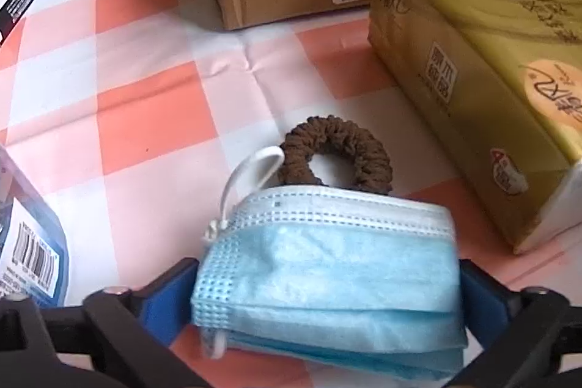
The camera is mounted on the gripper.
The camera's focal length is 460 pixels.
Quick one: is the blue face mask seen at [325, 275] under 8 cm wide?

Yes

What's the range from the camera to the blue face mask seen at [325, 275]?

12.0 cm

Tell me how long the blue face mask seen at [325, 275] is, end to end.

7.3 cm

